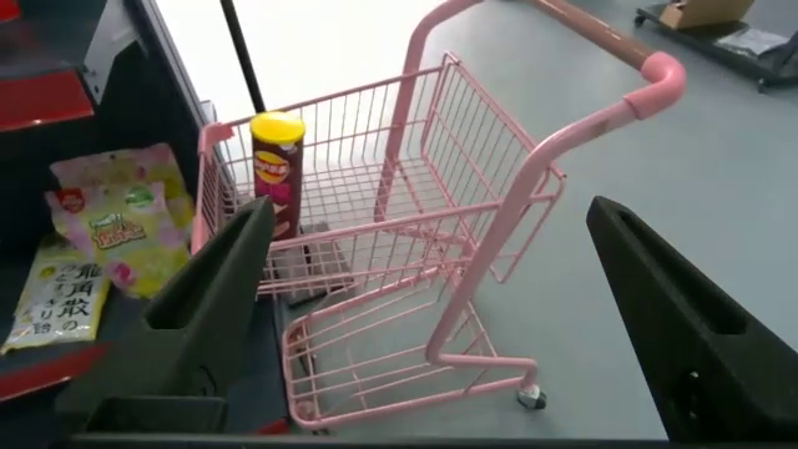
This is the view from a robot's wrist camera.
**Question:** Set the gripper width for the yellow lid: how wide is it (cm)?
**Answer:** ~6.5 cm.

